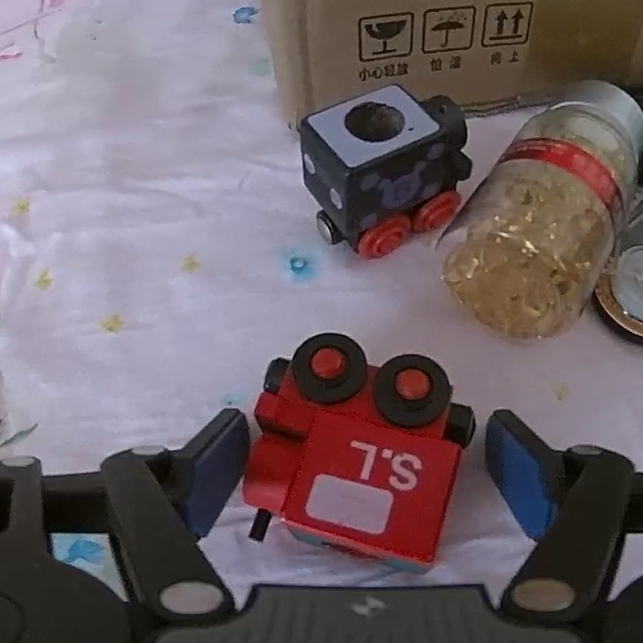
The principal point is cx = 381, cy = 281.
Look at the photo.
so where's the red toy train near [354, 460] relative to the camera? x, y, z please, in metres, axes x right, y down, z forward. (-0.003, 0.039, 0.126)
